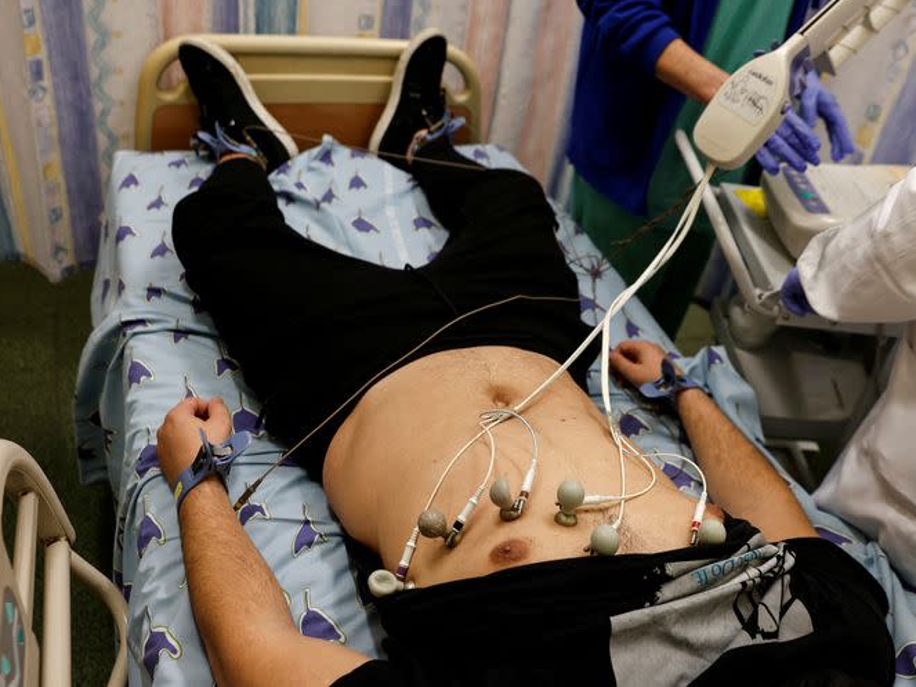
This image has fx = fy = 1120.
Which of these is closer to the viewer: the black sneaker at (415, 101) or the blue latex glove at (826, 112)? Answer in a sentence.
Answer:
Checking the black sneaker at (415, 101) against the blue latex glove at (826, 112), the one with less depth is the blue latex glove.
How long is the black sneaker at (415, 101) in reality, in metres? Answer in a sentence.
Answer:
The longest side of the black sneaker at (415, 101) is approximately 0.28 meters.
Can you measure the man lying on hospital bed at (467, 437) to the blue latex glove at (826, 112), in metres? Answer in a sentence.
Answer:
The distance separating the man lying on hospital bed at (467, 437) and the blue latex glove at (826, 112) is roughly 0.81 meters.
